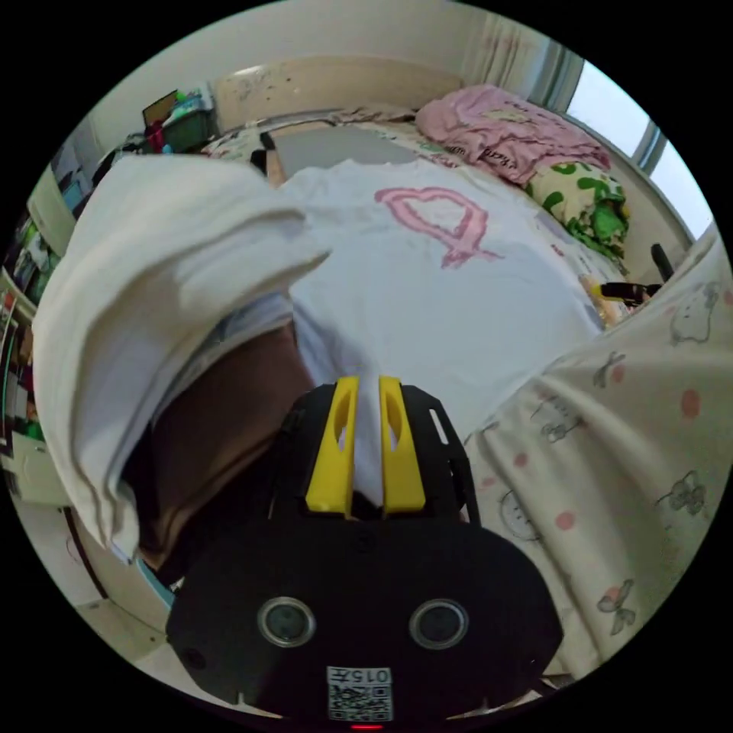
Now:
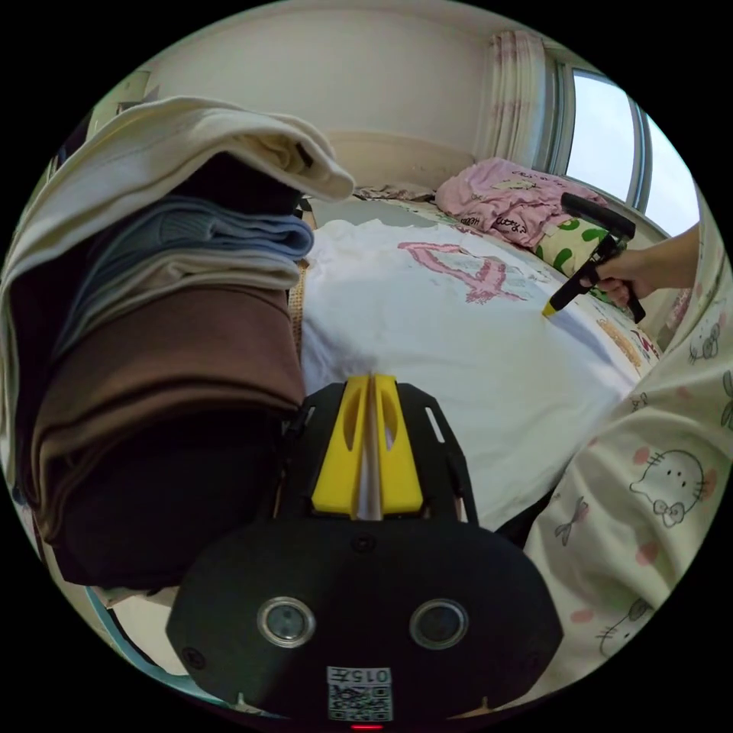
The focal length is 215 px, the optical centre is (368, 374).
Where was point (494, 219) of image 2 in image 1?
[481, 151]
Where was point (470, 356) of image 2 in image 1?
[450, 335]
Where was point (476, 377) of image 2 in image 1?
[454, 357]
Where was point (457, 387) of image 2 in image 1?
[438, 369]
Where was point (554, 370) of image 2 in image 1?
[526, 342]
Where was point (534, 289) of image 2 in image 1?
[516, 242]
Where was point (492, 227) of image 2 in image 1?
[479, 158]
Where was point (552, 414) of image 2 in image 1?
[517, 386]
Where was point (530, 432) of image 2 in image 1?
[496, 404]
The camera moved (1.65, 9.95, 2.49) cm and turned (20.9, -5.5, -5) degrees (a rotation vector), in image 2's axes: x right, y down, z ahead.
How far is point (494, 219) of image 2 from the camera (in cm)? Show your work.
Match in image 1: (481, 151)
Lens distortion: too large to triangulate
Estimated depth ≈ 95.4 cm
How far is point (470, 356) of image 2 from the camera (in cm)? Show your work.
Match in image 1: (450, 335)
Lens distortion: too large to triangulate
Estimated depth ≈ 30.5 cm
